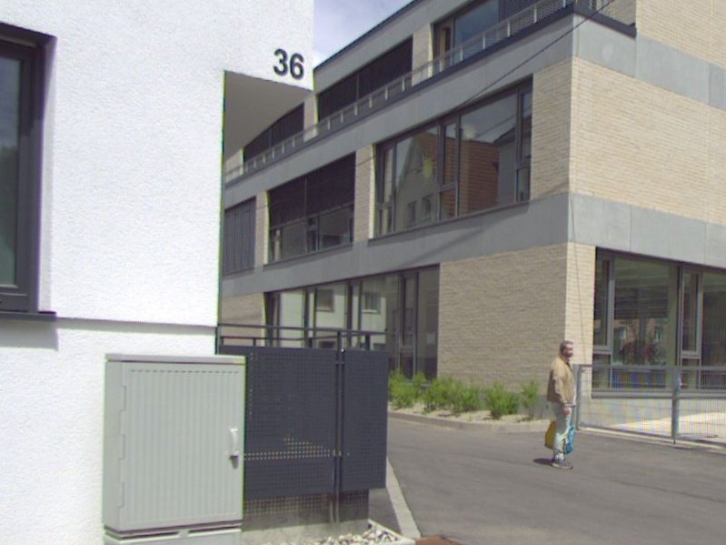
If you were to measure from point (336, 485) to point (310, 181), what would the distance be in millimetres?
24080

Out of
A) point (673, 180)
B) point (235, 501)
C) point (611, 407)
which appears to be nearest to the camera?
point (235, 501)

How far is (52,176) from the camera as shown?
5552mm

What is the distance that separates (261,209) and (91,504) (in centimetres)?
2855

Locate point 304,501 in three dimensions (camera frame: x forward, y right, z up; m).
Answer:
(6.50, -0.42, -1.60)

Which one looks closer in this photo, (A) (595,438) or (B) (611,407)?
(A) (595,438)

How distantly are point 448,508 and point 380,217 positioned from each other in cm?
1754

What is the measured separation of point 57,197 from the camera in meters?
5.56

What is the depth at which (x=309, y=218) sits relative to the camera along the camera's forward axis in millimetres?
30390

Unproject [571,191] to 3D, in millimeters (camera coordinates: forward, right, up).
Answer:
(17696, 4142, 1528)

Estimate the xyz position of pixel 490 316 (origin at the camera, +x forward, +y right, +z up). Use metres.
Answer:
(19.91, 2.86, -0.93)

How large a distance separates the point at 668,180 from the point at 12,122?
16244mm

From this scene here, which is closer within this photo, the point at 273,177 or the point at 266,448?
the point at 266,448

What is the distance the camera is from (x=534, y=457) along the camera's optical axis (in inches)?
500

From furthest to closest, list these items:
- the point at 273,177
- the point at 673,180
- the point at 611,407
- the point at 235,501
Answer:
the point at 273,177, the point at 673,180, the point at 611,407, the point at 235,501

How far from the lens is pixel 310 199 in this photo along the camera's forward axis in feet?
98.8

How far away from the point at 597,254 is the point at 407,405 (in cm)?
546

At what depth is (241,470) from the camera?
239 inches

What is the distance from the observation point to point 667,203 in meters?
19.4

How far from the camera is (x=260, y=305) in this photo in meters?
33.4

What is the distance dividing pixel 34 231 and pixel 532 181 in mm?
14332

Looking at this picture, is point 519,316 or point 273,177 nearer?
point 519,316

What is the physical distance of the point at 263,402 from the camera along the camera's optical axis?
6213 millimetres
